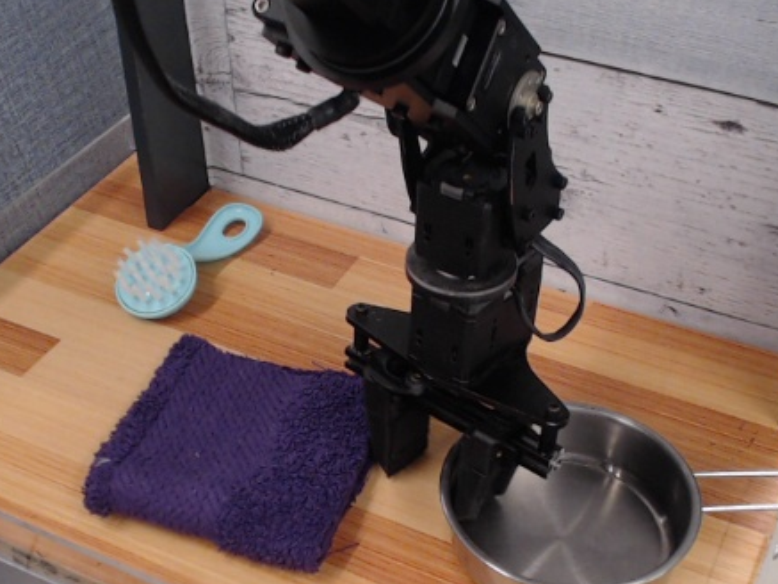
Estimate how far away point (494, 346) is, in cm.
40.1
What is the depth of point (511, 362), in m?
0.412
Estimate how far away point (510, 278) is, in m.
0.375
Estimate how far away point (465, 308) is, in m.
0.377
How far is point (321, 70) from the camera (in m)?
0.275
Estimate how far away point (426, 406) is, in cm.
42.9
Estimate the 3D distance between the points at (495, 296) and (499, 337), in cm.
3.1
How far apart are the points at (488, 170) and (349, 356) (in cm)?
11.2
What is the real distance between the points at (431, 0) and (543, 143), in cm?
10.1
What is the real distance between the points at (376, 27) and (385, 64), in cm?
1.5
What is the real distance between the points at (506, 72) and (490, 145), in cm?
2.2
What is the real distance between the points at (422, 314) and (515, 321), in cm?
3.7
